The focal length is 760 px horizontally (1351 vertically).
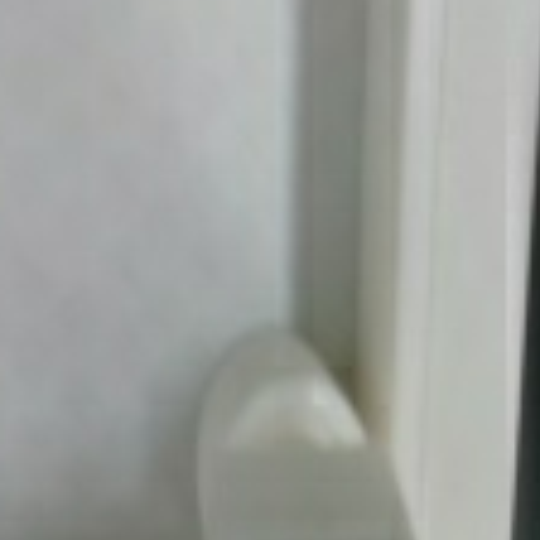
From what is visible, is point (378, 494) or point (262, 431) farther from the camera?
point (262, 431)

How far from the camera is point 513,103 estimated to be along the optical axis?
14.4 cm

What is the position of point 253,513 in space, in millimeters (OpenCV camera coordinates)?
(-3, 21, 115)

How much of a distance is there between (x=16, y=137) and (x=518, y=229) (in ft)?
0.322

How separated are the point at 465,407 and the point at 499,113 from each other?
3.3 cm

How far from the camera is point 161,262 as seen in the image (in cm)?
16.0

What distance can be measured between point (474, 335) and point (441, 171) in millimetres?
20

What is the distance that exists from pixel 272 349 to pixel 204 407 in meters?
0.017

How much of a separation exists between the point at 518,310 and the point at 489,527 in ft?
0.085

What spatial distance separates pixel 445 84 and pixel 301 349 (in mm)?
44

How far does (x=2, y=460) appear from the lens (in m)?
0.158

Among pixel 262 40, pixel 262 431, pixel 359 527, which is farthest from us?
pixel 262 40

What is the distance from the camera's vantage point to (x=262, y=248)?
0.539 feet

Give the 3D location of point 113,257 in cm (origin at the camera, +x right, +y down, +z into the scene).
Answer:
(-3.2, -0.1, 15.9)

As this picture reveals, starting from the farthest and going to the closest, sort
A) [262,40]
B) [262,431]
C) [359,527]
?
[262,40], [262,431], [359,527]

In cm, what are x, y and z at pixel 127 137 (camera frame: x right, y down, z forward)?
(-2.8, -1.5, 15.7)

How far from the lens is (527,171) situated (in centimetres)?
14.6

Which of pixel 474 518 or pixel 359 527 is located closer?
pixel 359 527

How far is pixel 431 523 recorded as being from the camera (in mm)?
149

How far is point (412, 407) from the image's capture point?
5.75 inches

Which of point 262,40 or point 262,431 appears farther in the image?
point 262,40

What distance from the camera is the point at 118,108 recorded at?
15.6 cm

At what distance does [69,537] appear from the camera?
161 mm
